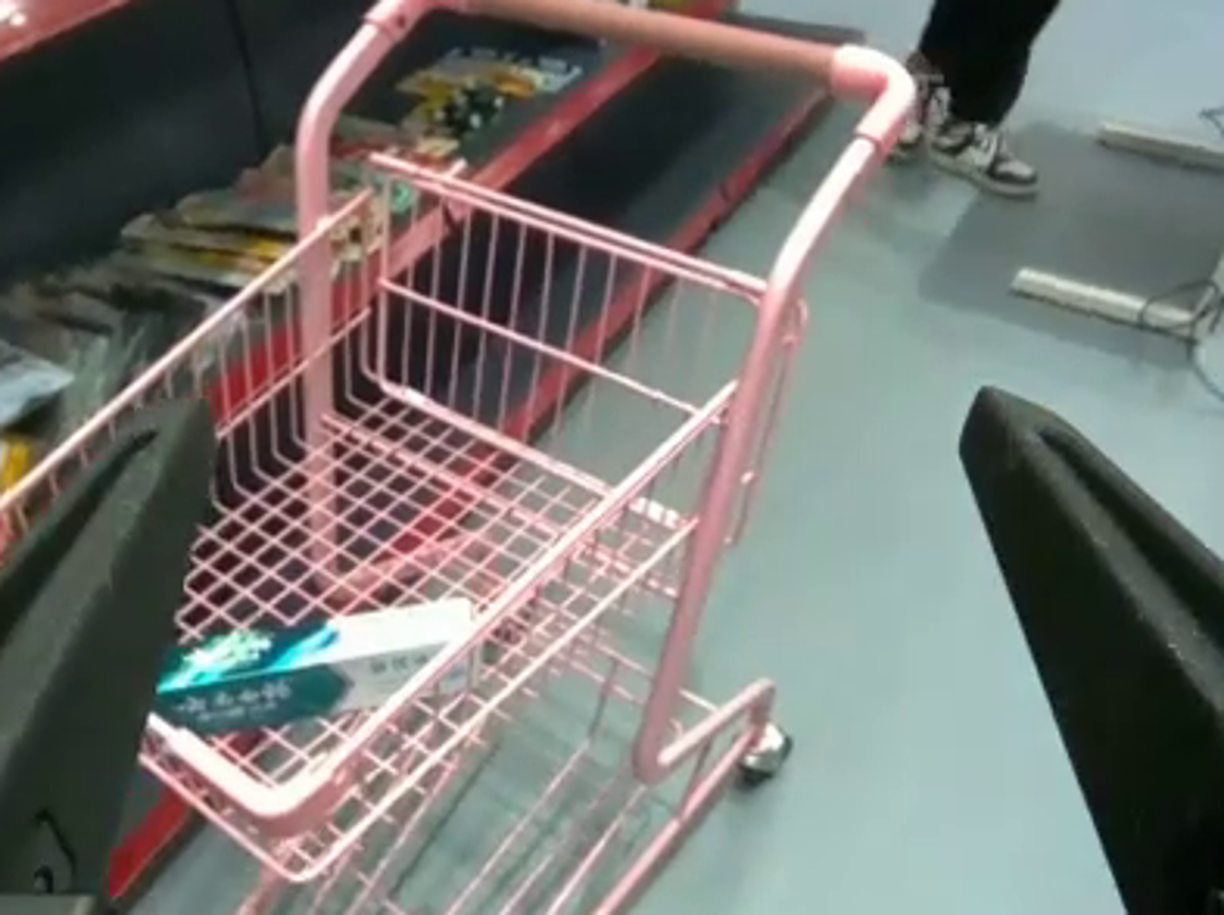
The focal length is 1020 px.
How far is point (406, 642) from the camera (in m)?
0.64
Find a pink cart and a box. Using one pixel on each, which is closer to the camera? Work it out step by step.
Pink cart: at (462, 816), depth: about 123.8 cm
Box: at (253, 680), depth: about 62.8 cm
Comparison: 62.8 < 123.8
Answer: box
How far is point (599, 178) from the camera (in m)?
1.87
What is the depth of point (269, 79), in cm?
134.3
